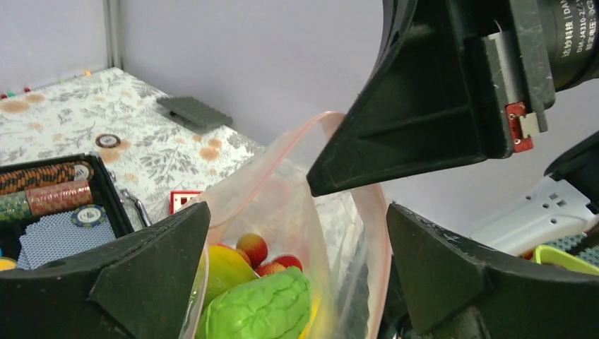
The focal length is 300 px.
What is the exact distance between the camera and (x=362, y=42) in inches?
22.09

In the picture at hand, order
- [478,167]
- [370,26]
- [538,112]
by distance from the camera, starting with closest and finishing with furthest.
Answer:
[538,112]
[370,26]
[478,167]

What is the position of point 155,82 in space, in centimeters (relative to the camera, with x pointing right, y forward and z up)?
(-37.3, 77.4, 23.0)

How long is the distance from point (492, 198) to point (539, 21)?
60.6 cm

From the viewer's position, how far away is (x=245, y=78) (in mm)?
685

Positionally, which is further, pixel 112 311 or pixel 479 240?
pixel 479 240

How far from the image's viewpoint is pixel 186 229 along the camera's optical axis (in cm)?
12.2

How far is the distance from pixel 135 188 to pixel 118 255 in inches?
19.00

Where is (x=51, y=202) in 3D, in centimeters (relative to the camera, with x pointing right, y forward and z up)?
(-33.2, 40.0, -4.0)

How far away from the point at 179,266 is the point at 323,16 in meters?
0.56

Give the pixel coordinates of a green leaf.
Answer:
(258, 311)

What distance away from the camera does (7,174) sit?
407 mm

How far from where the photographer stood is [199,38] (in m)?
0.67

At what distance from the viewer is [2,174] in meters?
0.41

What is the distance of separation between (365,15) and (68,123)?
0.58 meters

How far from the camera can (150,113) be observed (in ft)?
2.19

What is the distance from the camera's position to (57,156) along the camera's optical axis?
0.50m
